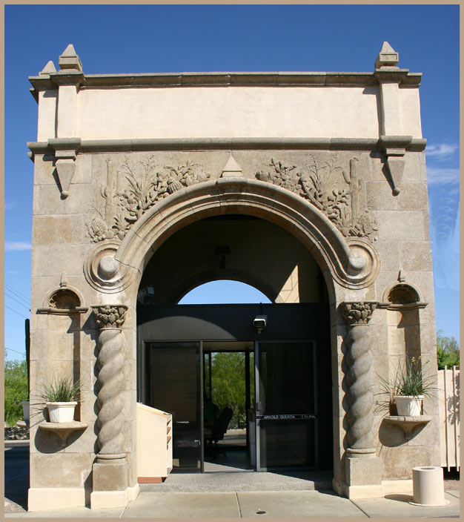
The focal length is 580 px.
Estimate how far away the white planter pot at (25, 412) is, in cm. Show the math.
Edge pixels: (25, 400), (26, 424)
Real size ≈ 35.5 cm
Size in pixels = √((26 − 25)² + (424 − 400)²) = 24 px
Distance from the camera = focal length × real size ÷ size in pixels = 580 × 35.5 ÷ 24 = 857.9 cm
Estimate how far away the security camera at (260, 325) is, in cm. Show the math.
Edge pixels: (260, 315), (260, 333)
Real size ≈ 31.2 cm
Size in pixels = 333 − 315 = 18 px
Distance from the camera = focal length × real size ÷ size in pixels = 580 × 31.2 ÷ 18 = 1005.3 cm
